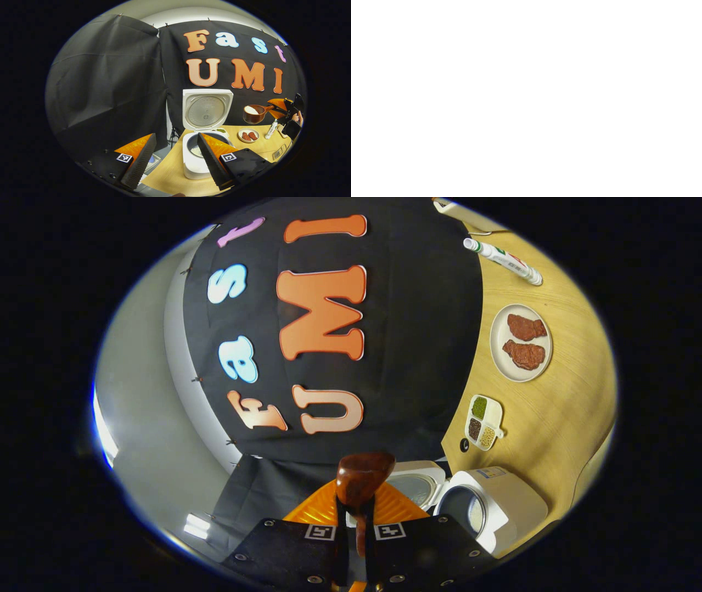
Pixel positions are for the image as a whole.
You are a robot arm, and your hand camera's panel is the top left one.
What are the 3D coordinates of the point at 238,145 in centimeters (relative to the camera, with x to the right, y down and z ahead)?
(43.3, 36.1, 40.2)

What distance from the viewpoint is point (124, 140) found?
0.52m

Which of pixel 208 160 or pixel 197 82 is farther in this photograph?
pixel 197 82

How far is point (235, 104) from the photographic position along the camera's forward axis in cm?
67.4

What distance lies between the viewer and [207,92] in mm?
349

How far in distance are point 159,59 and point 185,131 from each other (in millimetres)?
901

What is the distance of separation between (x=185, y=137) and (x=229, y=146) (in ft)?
1.17

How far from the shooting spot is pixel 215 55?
654mm

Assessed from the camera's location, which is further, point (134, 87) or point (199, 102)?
point (134, 87)

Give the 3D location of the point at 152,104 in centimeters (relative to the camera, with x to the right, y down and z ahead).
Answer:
(-22.5, 5.6, 82.9)

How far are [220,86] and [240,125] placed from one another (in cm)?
51.0

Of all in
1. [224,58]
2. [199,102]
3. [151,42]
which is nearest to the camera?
[199,102]

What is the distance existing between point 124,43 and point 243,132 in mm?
1288

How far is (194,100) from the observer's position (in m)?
0.38

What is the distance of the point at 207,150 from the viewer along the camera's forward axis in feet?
0.30

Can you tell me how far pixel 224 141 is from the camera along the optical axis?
341mm

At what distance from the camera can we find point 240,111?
0.66 m
